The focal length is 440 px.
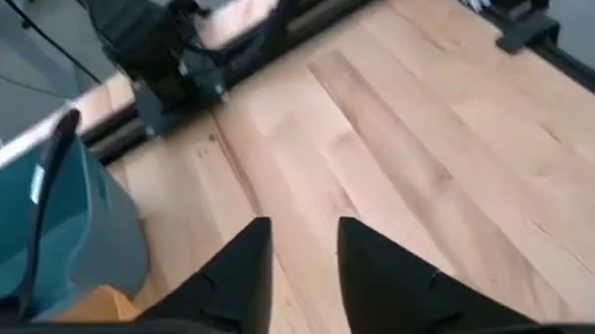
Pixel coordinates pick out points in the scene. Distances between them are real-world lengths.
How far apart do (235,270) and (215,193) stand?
17.11 inches

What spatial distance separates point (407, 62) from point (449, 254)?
23.6 cm

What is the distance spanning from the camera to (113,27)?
1.526ft

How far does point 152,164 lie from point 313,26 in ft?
0.928

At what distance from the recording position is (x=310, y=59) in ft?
1.868

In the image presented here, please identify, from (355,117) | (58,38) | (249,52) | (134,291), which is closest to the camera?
(134,291)

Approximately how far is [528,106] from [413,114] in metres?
0.108

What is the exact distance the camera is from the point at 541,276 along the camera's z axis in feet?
1.162

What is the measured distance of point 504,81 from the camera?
460 millimetres

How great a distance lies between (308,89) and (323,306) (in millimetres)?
268

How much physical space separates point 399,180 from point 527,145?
118 mm

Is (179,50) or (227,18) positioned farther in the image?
(227,18)

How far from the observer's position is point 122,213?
0.461 m

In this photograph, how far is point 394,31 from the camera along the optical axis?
0.548 metres

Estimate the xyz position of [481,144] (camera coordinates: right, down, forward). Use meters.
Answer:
(0.176, -0.022, 0.431)

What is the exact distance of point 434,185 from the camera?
1.388 feet

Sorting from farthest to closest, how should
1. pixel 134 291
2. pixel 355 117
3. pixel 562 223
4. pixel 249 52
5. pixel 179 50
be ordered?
pixel 249 52, pixel 179 50, pixel 355 117, pixel 134 291, pixel 562 223

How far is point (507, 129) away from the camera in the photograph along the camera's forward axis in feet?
1.412

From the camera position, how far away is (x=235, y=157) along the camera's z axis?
521 mm

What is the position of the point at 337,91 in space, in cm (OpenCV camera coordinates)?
(4.7, -9.0, 52.5)

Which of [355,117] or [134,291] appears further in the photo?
[355,117]

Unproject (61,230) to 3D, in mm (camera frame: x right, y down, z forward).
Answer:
(-306, 82, 540)

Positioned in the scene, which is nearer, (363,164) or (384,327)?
(384,327)
